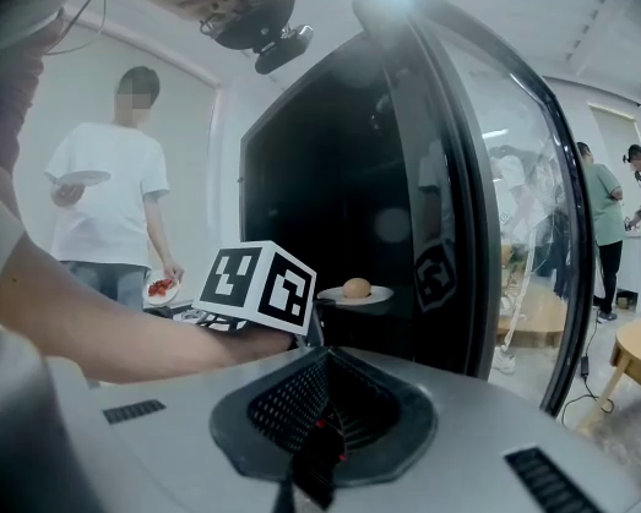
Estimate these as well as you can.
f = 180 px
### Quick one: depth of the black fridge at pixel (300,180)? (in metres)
0.406

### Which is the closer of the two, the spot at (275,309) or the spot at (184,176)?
spot at (275,309)

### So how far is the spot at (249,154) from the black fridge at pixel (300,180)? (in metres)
0.125

